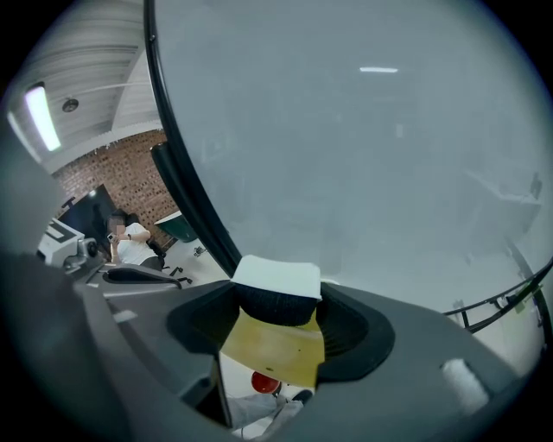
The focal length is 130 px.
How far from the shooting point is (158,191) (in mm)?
2054

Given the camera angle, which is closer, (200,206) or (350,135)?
(350,135)

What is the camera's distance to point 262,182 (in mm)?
99

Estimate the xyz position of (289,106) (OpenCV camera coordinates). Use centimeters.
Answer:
(0.7, -6.6, 6.2)

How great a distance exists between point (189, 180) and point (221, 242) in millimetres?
81

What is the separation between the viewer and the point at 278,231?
4.87 inches

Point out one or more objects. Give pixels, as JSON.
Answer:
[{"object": "eraser", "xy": [276, 304]}, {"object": "whiteboard", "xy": [371, 146]}]

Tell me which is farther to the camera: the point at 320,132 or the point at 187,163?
the point at 187,163

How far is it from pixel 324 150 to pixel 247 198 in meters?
0.073

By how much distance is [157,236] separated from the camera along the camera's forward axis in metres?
1.973

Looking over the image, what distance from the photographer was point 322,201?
9.2 centimetres

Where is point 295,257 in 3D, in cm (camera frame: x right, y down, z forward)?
(1.9, 4.2, 13.7)

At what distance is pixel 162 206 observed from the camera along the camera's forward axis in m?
2.132

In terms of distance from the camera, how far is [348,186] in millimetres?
80

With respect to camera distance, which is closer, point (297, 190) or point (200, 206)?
point (297, 190)

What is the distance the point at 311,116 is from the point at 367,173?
49 mm

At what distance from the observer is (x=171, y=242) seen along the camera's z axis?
7.254ft

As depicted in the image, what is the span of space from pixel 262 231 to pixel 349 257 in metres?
0.090
